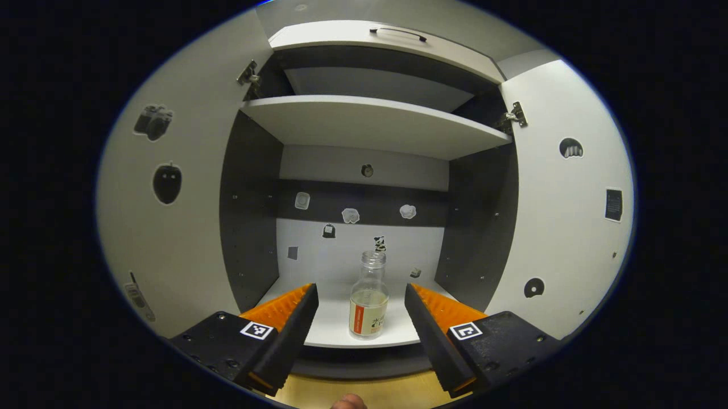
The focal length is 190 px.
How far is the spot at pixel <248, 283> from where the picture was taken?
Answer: 27.7 centimeters.
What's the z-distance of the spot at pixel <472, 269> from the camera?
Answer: 33.7 centimeters.
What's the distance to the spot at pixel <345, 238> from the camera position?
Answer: 47.9 centimeters.
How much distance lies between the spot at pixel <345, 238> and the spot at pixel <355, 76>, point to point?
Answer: 47.4 centimeters.
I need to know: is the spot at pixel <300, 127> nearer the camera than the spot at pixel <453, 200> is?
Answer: Yes.
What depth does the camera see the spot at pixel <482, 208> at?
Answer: 34.0 centimeters.
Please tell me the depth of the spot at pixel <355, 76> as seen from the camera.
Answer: 32.8 centimeters.
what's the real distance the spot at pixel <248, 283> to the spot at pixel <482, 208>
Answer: 52.0 centimeters.
